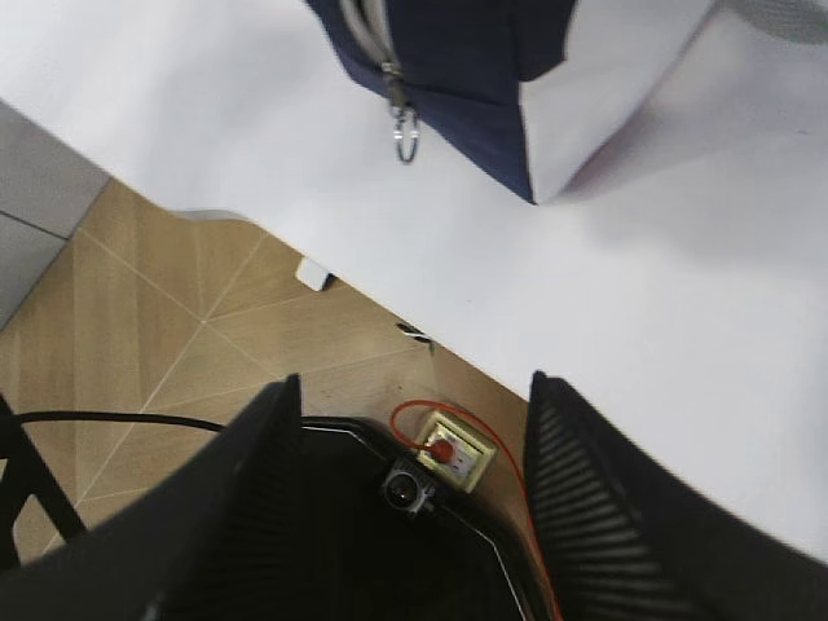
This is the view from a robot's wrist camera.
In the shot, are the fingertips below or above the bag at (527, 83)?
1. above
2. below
2
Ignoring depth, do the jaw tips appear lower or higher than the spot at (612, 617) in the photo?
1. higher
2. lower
1
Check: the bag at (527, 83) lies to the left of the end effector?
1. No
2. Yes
1
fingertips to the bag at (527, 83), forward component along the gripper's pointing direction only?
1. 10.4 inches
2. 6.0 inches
2
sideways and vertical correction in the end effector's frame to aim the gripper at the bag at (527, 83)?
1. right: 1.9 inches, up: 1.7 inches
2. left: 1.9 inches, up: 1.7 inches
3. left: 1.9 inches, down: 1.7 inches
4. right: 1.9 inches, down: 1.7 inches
1
